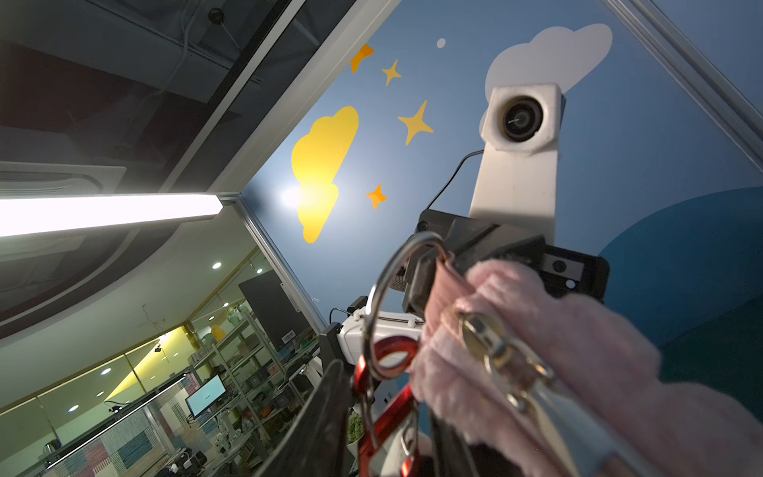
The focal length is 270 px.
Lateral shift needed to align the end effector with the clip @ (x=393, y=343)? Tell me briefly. 0.3 cm right, roughly.
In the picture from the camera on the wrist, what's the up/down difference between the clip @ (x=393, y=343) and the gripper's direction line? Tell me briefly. Target offset 0.5 cm up.
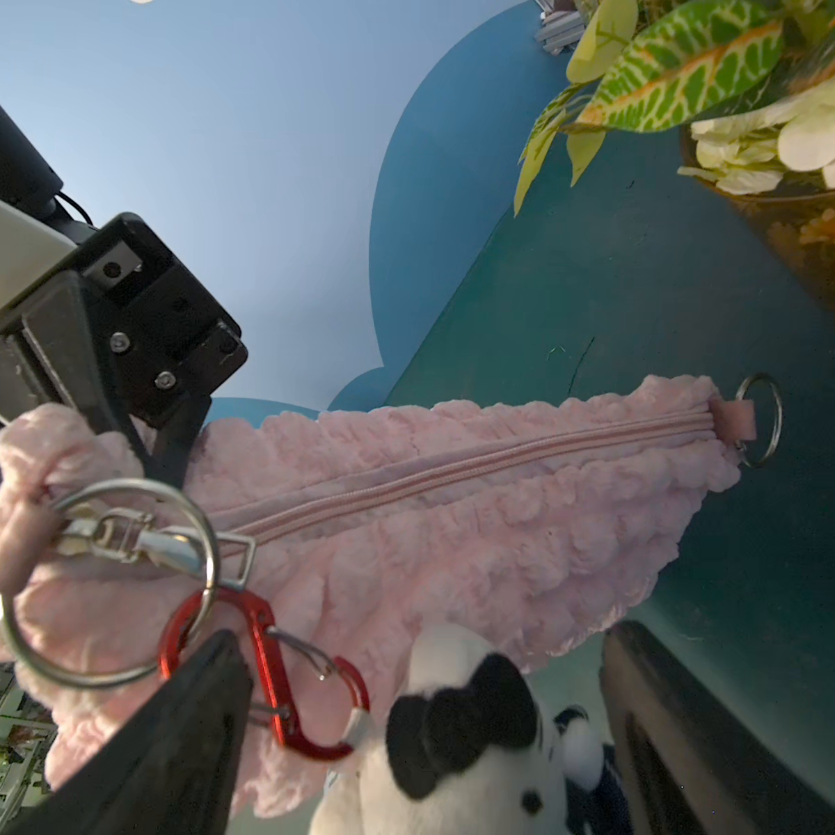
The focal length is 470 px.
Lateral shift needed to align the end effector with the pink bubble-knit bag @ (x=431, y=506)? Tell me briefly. 0.5 cm right, roughly.
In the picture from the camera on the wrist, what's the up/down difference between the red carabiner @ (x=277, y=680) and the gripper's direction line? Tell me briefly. Target offset 2.7 cm down.
